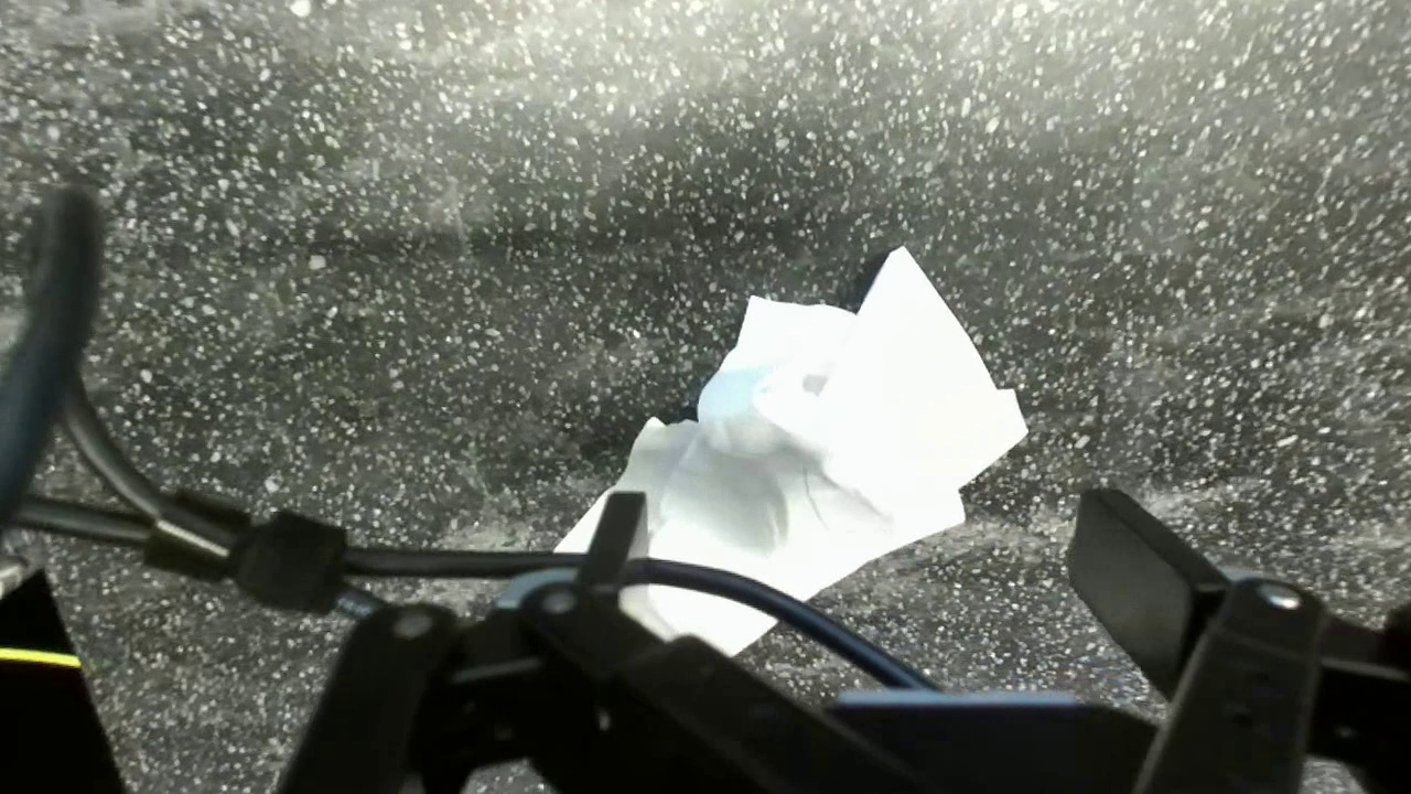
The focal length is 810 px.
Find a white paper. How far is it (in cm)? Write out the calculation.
Pixel: (854, 411)
Edges: (745, 314), (868, 561)
Size in pixels = √((868 − 745)² + (561 − 314)²) = 276 px
Physical size ≈ 9.4 cm
Depth = focal length × physical size / size in pixels = 810 × 9.4 / 276 = 27.6 cm
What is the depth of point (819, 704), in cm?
31.8
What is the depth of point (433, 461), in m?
0.279
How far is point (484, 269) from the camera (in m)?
0.257
